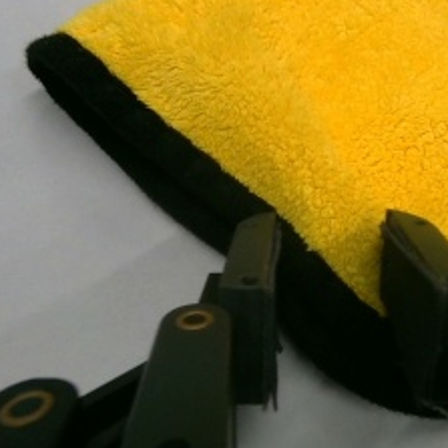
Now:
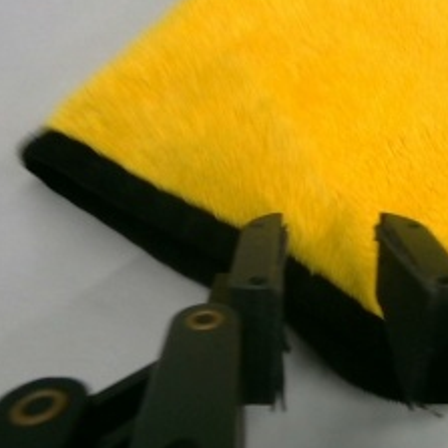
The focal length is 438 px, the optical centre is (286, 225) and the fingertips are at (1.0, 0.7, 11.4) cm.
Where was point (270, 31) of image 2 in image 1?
out of view
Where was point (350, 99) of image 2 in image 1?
[397, 70]
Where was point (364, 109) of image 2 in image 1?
[411, 83]
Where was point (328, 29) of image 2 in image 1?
out of view
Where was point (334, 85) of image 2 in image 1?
[382, 52]
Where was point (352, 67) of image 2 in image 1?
[406, 38]
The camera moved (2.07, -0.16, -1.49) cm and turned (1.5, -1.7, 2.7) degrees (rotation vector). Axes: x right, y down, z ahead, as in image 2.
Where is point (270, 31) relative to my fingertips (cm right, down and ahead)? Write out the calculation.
Match in image 1: out of view, so can't triangulate
Depth ≈ 16.2 cm
Right of the camera = (x - centre x) * depth / focal length = (270 - 286) * 16.2 / 438 = -0.6 cm
Down from the camera = (y - centre y) * depth / focal length = (31 - 225) * 16.2 / 438 = -7.2 cm
From the fingertips = (right, down, depth) - fingertips = (-0.6, -7.2, 16.2) - (1.0, 0.7, 11.4) = (-1.6, -7.9, 4.8) cm
Between the fingers? no
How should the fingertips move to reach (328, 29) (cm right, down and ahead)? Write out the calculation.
Match in image 1: out of view, so can't triangulate
Depth ≈ 16.7 cm
Right of the camera = (x - centre x) * depth / focal length = (328 - 286) * 16.7 / 438 = 1.6 cm
Down from the camera = (y - centre y) * depth / focal length = (29 - 225) * 16.7 / 438 = -7.5 cm
From the fingertips = (right, down, depth) - fingertips = (1.6, -7.5, 16.7) - (1.0, 0.7, 11.4) = (0.6, -8.2, 5.3) cm
Between the fingers? no
